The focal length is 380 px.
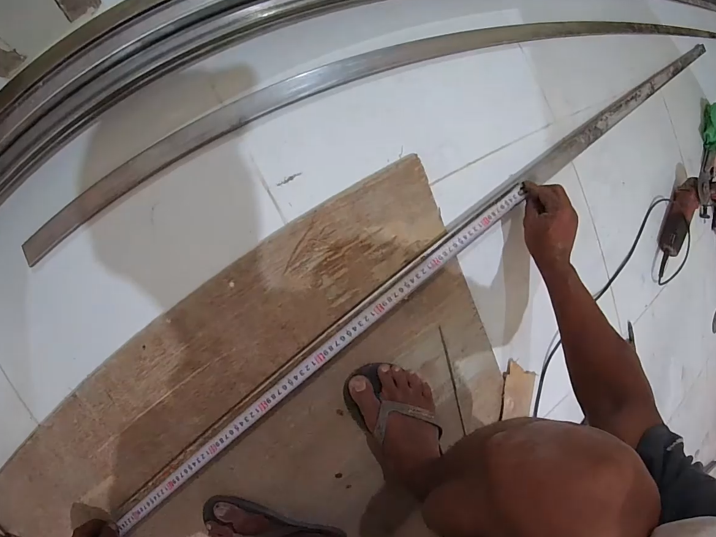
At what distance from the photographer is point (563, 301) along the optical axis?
1.464ft

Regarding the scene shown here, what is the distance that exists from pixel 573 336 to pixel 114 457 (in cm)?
65.9

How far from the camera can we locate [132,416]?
16.63 inches

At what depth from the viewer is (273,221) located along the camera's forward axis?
1.557 ft

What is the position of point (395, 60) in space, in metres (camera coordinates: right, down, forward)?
(0.045, -0.310, 0.498)

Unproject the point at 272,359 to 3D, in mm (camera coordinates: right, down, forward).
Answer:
(-114, 117, 476)

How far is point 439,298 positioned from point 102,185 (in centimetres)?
49.8

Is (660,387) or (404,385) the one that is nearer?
(404,385)

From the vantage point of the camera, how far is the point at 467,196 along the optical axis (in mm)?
546

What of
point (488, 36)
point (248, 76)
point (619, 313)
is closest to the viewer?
point (248, 76)

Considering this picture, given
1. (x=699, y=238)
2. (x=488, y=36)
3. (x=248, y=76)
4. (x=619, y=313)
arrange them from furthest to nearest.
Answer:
1. (x=699, y=238)
2. (x=619, y=313)
3. (x=488, y=36)
4. (x=248, y=76)

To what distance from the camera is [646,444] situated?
0.21 m

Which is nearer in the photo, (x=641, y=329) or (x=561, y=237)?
(x=561, y=237)

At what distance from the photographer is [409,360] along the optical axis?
1.744ft

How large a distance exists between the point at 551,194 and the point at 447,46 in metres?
0.29

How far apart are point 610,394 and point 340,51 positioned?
563 mm

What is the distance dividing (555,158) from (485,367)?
386 millimetres

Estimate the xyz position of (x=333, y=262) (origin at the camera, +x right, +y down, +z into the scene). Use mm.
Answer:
(-32, -7, 491)

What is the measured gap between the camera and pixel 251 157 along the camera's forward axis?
45.6 cm

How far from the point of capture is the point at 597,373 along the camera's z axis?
0.35 metres

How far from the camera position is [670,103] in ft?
2.30

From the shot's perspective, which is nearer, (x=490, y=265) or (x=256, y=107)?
(x=256, y=107)

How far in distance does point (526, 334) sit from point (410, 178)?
0.34m
